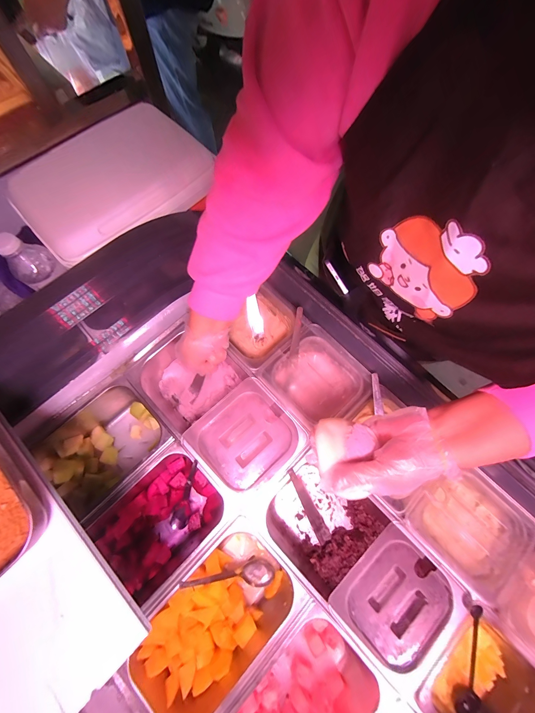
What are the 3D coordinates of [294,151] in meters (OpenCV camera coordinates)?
(0.025, -0.192, 0.257)

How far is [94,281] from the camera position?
389 mm

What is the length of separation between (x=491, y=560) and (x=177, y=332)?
66.1cm

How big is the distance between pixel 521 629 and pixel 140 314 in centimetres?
74.8

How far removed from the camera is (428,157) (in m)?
0.19

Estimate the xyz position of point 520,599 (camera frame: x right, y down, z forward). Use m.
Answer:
(0.372, 0.358, 0.405)

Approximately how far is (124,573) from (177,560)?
10.8cm

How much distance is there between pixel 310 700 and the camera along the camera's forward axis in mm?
437

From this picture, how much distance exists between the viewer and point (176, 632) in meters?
0.43

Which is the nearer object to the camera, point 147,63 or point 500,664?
point 500,664

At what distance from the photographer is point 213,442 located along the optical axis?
48.5cm

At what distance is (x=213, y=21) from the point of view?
1.87m

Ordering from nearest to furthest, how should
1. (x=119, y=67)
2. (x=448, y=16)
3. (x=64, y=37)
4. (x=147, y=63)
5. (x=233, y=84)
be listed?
(x=448, y=16) → (x=147, y=63) → (x=64, y=37) → (x=119, y=67) → (x=233, y=84)

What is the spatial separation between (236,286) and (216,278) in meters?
0.03

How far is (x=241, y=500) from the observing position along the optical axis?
0.45 meters

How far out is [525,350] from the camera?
0.23 meters

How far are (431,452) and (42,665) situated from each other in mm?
436

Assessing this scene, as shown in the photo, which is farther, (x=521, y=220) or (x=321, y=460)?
(x=321, y=460)

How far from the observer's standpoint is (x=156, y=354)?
517 millimetres

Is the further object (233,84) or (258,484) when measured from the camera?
(233,84)

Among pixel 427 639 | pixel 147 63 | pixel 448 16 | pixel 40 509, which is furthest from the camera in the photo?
pixel 147 63

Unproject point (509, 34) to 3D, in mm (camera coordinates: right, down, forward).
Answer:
(117, -156, 133)

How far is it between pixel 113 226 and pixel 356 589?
671 mm
